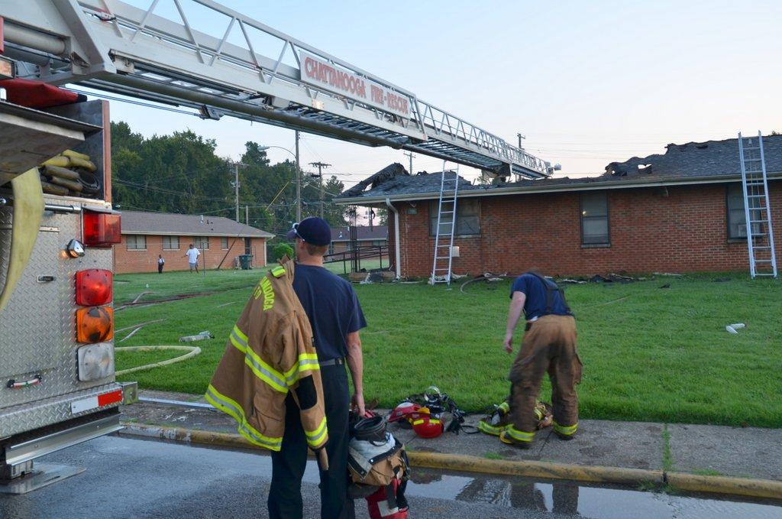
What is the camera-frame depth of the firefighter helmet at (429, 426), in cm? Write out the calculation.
Edges: (412, 427), (444, 427)
Real size across the view ≈ 28.2 cm
Size in pixels = 444 - 412 = 32 px
Focal length ≈ 650 px
Depth = focal length · real size / size in pixels = 650 · 28.2 / 32 = 572.8 cm
